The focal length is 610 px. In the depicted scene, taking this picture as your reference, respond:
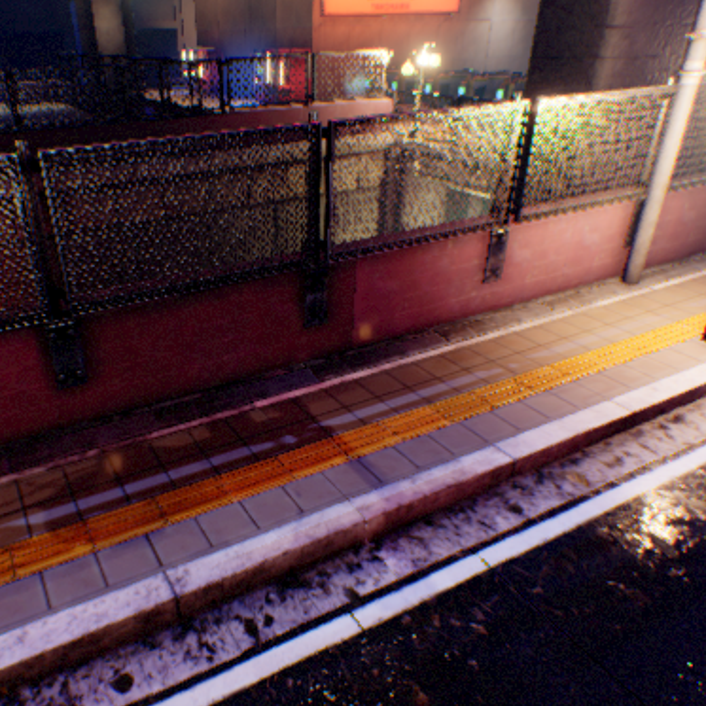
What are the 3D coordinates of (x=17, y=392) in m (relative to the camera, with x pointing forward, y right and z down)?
(4.45, -2.67, 0.32)

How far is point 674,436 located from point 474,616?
2879mm

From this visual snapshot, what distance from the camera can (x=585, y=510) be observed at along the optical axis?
15.5 ft

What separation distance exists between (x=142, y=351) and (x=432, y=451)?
8.30ft

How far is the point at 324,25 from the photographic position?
24.5 meters

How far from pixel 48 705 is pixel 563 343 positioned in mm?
5718

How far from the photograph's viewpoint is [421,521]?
445 centimetres

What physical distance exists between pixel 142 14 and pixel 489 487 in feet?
157

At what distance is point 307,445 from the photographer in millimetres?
4862

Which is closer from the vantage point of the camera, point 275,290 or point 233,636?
point 233,636

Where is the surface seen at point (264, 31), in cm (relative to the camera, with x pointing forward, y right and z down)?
(2724, -413, -1405)

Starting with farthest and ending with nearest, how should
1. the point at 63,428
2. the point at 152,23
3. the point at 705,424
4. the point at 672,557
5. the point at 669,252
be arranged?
the point at 152,23 > the point at 669,252 > the point at 705,424 > the point at 63,428 > the point at 672,557

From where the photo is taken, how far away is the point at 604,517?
4673mm

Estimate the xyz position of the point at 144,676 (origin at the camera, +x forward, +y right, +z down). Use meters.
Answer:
(3.14, -1.17, 1.82)

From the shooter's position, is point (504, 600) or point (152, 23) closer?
point (504, 600)

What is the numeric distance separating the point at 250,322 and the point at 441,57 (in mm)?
26495

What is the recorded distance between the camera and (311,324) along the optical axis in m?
5.81

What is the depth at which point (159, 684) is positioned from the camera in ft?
10.2

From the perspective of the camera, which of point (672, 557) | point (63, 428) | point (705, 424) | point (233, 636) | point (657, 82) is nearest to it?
point (233, 636)

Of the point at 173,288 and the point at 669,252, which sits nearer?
the point at 173,288

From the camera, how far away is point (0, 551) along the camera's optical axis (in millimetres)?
3575

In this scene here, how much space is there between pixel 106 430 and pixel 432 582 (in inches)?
112

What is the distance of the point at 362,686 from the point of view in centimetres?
327
